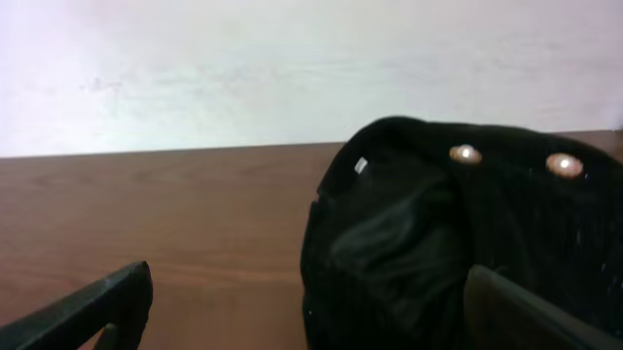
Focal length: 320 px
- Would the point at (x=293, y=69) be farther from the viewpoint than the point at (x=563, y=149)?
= yes
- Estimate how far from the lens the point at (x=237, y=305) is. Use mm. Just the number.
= 315
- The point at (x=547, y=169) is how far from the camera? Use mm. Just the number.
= 231
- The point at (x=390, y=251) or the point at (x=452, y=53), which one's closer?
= point at (x=390, y=251)
